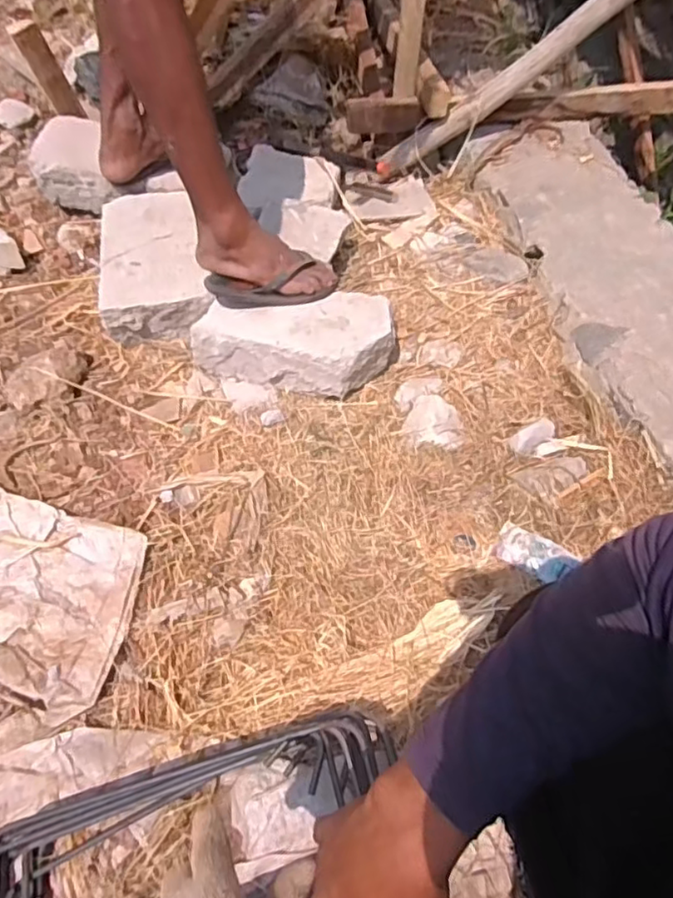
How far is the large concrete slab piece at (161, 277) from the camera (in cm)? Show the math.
Opposite edges: (154, 193), (154, 341)
True size: about 27.9 cm
Apparent size = 341 - 193 = 148 px
Focal length: about 610 px
Distance = focal length * true size / apparent size = 610 * 27.9 / 148 = 115.0 cm
